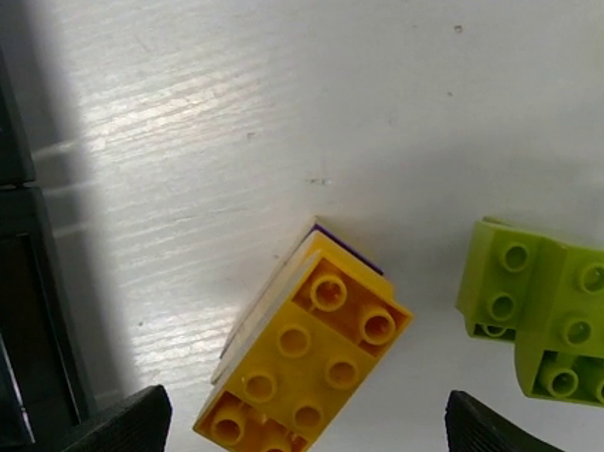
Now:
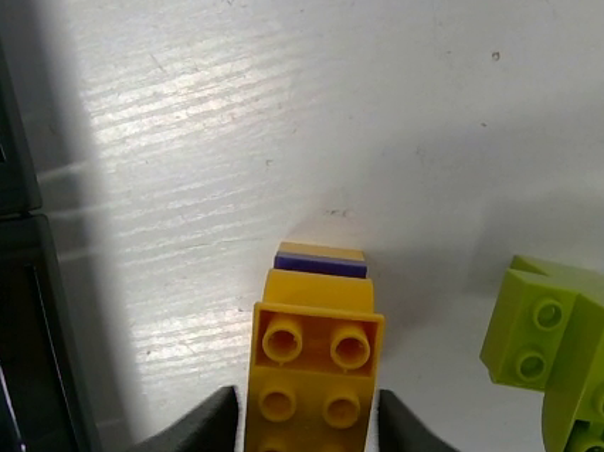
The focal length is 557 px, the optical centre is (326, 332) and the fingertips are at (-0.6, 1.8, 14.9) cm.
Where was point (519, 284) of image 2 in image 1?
[487, 231]
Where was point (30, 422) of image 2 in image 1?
[31, 390]
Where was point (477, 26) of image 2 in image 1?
[439, 1]
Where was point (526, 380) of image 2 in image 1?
[498, 320]
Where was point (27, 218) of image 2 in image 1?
[23, 190]
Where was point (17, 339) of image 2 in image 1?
[16, 310]
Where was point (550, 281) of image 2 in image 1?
[515, 228]
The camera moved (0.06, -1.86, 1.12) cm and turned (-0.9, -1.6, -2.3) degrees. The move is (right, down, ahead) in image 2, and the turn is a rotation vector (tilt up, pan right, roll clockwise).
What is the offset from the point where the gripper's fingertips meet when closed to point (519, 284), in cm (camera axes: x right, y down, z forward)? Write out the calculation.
In image 1: (487, 231)
Lens distortion: small
With the camera's turn undone = (487, 231) rotated by (0.9, 1.6, 2.3) degrees = (509, 228)
Parallax in y = 228 − 284 = -56 px
Pixels from centre = 228 − 332 = -104 px
Depth = (focal length × move down − pixels from centre × move ahead) ÷ parallax = (557 × (-1.86) − (-104) × 1.12) ÷ (-56) = (-1036.02 − (-116.48)) ÷ (-56) = -919.54 ÷ (-56) = 16.4 cm
Right of the camera = (x − centre x) × depth ÷ focal length = (519 − 326) × 16.4 ÷ 557 = 5.7 cm
Down from the camera = (y − centre y) × depth ÷ focal length = (284 − 332) × 16.4 ÷ 557 = -1.4 cm
Offset = (right, down, depth) − fingertips = (5.7, -1.4, 16.4) − (-0.6, 1.8, 14.9) = (6.3, -3.2, 1.5) cm
Between the fingers? no
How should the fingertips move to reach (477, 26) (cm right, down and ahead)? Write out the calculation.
In image 1: (439, 1)
Lens distortion: small
With the camera's turn undone = (439, 1) rotated by (0.9, 1.6, 2.3) degrees = (470, -8)
Parallax in y = -8 − 26 = -34 px
Pixels from centre = -8 − 332 = -340 px
Depth = (focal length × move down − pixels from centre × move ahead) ÷ parallax = (557 × (-1.86) − (-340) × 1.12) ÷ (-34) = (-1036.02 − (-380.8)) ÷ (-34) = -655.22 ÷ (-34) = 19.3 cm
Right of the camera = (x − centre x) × depth ÷ focal length = (477 − 326) × 19.3 ÷ 557 = 5.2 cm
Down from the camera = (y − centre y) × depth ÷ focal length = (26 − 332) × 19.3 ÷ 557 = -10.6 cm
Offset = (right, down, depth) − fingertips = (5.2, -10.6, 19.3) − (-0.6, 1.8, 14.9) = (5.8, -12.4, 4.4) cm
Between the fingers? no
